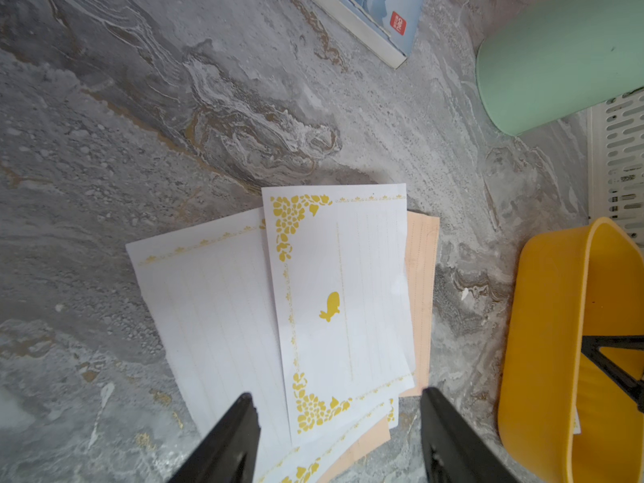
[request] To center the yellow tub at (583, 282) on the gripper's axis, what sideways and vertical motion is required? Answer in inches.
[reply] Right by 7.9 in / down by 1.4 in
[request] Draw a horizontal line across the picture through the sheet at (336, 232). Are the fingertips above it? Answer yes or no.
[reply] No
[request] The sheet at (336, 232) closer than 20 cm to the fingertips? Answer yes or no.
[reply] Yes
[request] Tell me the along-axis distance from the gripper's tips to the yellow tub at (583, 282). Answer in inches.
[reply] 4.9 in
